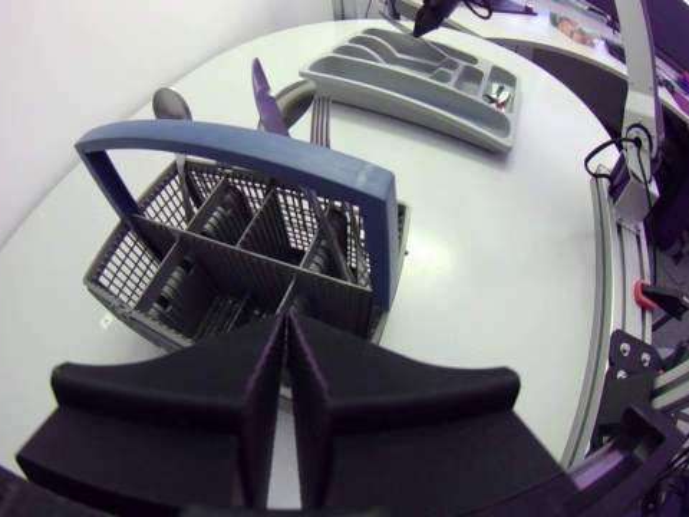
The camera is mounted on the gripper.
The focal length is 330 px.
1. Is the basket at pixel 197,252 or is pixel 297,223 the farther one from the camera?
Pixel 297,223, by depth.
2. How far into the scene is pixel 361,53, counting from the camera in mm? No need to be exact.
The camera is 537 mm from pixel 361,53.
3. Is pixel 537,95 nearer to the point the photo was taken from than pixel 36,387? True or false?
False
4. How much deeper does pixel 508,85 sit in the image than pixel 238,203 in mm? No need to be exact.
258 mm more distance.
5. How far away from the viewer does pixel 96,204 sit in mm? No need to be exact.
Its depth is about 405 mm.
